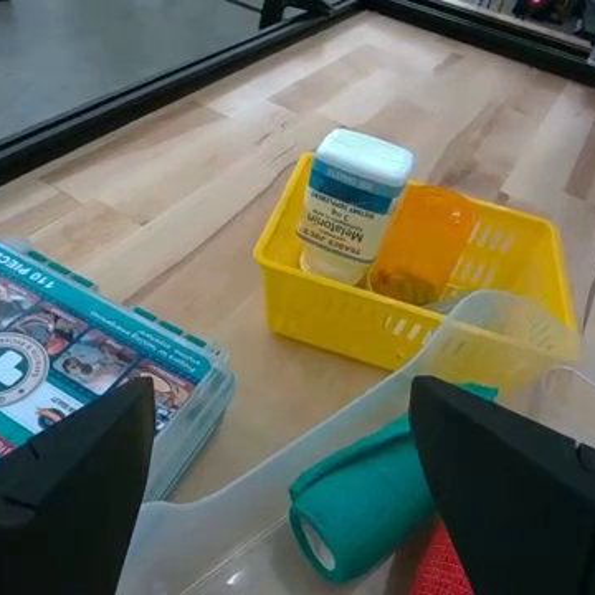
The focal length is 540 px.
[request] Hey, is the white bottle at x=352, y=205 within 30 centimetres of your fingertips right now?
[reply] Yes
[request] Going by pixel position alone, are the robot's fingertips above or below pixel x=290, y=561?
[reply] Above
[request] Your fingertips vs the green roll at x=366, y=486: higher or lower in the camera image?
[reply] Higher
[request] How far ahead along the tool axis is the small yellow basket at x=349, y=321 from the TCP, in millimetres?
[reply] Approx. 145 millimetres
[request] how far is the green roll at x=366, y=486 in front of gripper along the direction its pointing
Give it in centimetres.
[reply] Approx. 7.0 centimetres
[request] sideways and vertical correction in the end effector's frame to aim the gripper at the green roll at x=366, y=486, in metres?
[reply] Right 0.038 metres, down 0.079 metres
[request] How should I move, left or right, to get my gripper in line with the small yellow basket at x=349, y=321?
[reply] Right
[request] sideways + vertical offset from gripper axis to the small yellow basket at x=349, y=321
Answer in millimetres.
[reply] Right 44 millimetres, down 42 millimetres
